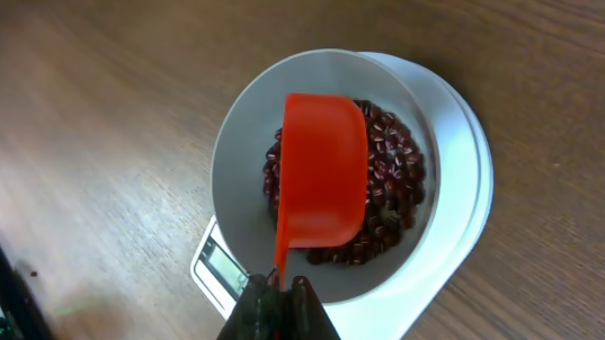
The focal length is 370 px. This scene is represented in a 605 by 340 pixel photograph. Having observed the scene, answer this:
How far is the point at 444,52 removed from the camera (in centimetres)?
23.3

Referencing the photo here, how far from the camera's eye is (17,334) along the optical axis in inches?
16.29

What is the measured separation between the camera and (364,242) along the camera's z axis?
200 mm

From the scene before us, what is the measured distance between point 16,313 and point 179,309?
0.907ft

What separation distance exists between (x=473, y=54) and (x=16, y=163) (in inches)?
23.27

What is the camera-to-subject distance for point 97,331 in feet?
1.242

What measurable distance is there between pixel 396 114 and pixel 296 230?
10.8 centimetres

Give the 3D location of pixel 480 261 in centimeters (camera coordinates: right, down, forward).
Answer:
(10.1, 5.2, 21.3)

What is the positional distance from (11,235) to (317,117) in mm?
566

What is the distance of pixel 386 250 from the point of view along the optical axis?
0.193 metres

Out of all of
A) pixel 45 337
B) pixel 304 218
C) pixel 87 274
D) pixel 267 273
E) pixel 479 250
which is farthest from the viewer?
pixel 45 337

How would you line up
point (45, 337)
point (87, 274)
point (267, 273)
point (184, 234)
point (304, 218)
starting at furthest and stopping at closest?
point (45, 337)
point (87, 274)
point (184, 234)
point (267, 273)
point (304, 218)

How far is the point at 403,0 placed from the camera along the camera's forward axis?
0.249 m

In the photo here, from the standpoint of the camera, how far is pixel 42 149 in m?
0.471

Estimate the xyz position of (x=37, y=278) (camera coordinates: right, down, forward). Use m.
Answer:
(-0.336, 0.138, 0.449)

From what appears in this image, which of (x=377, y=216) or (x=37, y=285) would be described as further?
(x=37, y=285)

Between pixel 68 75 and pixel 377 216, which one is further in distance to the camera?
pixel 68 75

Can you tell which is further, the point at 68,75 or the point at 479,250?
the point at 68,75

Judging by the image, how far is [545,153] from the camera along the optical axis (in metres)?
0.203

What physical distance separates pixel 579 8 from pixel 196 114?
0.932 feet

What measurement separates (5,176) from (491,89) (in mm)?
633

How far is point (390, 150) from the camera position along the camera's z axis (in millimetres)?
196

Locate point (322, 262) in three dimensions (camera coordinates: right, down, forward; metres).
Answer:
(0.011, 0.051, 0.202)
